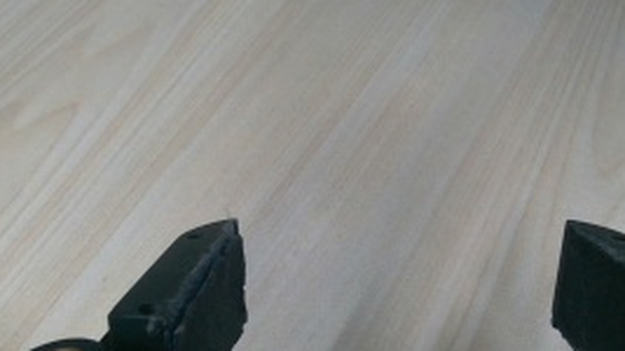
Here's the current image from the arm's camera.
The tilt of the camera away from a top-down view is 32°.
